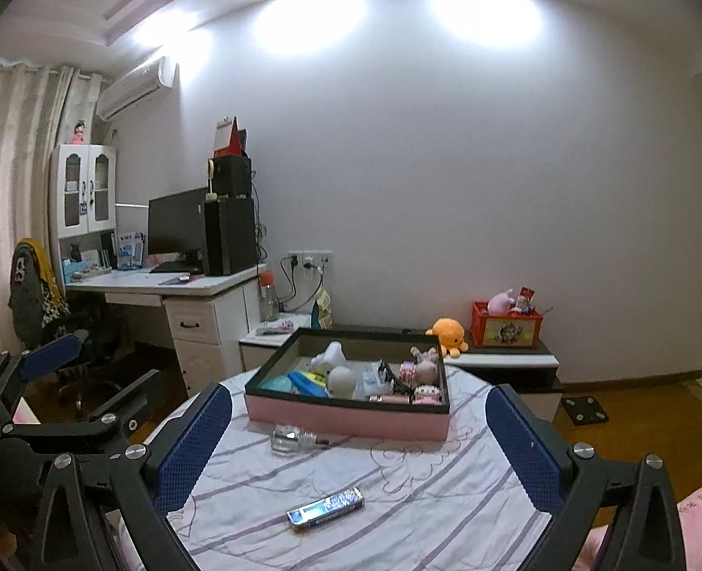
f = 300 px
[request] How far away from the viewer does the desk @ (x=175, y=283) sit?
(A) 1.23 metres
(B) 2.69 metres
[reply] A
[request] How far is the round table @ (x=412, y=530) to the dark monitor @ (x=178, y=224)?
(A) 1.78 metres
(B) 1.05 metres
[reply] A
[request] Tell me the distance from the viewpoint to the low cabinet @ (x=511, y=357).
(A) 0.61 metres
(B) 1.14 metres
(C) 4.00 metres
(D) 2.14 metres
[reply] B
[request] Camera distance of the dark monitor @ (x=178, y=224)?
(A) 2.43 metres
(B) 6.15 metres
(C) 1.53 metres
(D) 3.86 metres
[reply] C
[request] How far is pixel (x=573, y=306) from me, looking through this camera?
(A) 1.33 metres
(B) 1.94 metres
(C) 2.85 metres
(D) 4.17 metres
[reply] A
